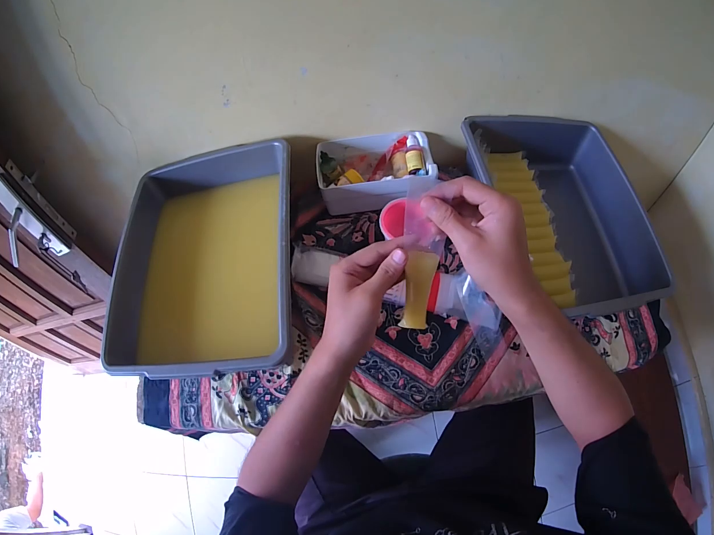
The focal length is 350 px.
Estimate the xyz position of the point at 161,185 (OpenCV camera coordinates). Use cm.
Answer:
(-38.1, -16.2, 59.7)

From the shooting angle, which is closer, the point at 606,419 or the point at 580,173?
the point at 606,419

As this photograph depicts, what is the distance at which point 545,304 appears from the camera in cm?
27.4

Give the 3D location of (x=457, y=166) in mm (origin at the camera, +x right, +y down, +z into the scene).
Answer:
(198, -205, 668)

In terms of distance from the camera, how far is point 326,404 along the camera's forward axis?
0.346 meters

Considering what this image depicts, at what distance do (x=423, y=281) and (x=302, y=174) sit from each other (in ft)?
1.300

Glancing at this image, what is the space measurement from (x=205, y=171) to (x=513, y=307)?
21.69 inches

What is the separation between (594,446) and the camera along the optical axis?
0.290 meters

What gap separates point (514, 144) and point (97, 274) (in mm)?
960

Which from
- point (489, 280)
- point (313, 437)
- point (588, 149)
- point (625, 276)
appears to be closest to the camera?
point (489, 280)

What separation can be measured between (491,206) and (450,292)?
276 mm

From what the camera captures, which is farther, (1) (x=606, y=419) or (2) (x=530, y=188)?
(2) (x=530, y=188)

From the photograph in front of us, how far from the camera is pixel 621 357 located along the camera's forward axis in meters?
0.470

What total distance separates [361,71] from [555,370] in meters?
0.490

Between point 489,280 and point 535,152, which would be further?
point 535,152

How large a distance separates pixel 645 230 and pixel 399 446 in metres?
0.925

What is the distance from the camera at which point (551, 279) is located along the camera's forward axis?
50.2cm

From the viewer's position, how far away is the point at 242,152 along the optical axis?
568 mm

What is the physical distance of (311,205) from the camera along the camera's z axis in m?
0.643

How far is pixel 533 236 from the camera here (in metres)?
0.538

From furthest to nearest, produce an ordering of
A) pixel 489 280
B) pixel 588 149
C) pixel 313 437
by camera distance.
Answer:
pixel 588 149
pixel 313 437
pixel 489 280

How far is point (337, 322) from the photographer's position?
32.9cm

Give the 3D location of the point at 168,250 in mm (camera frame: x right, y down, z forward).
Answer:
(-334, -33, 558)
